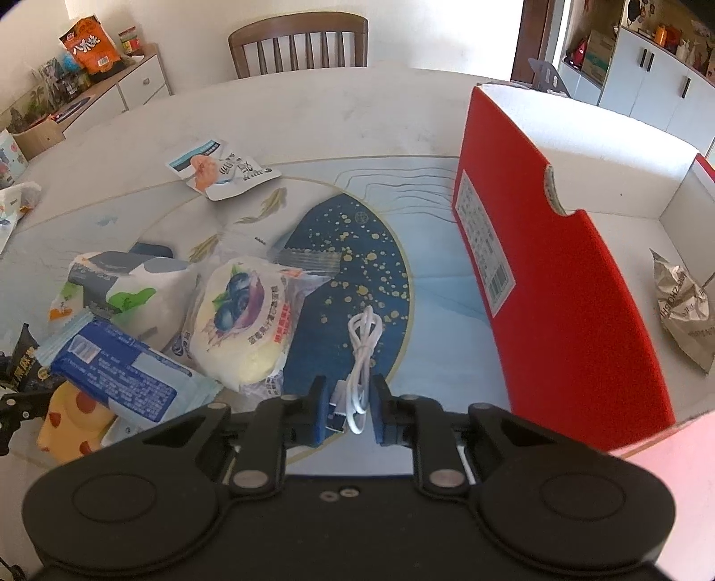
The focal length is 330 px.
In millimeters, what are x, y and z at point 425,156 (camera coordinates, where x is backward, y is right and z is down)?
(-295, 72, -145)

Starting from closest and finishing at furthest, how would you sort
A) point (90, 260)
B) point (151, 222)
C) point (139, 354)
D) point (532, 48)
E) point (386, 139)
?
point (139, 354) < point (90, 260) < point (151, 222) < point (386, 139) < point (532, 48)

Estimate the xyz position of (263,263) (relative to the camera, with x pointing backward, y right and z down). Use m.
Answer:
(-0.172, -0.046, -0.022)

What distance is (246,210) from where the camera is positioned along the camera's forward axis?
0.26 meters

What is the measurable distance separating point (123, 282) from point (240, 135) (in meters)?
0.25

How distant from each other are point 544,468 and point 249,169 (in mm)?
304

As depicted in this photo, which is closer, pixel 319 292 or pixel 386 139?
pixel 319 292

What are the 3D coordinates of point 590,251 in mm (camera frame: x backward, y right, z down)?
(-96, 87, -20)

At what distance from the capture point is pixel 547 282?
0.424 feet

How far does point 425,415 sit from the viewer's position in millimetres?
86

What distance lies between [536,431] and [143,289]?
7.97 inches

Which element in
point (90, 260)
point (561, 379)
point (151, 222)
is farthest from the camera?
point (151, 222)

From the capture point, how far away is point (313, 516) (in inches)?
1.84

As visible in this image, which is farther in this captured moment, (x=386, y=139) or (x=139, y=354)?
(x=386, y=139)

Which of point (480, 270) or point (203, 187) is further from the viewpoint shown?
point (203, 187)

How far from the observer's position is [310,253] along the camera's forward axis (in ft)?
0.76

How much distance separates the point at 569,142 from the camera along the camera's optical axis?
7.48 inches

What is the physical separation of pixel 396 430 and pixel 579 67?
2.96 m

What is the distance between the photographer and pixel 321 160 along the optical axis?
296 millimetres

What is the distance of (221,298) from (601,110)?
0.29 m

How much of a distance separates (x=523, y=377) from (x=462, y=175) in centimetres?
14.4

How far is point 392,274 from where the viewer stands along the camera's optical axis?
22.1 centimetres

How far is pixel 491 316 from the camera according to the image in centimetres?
19.3
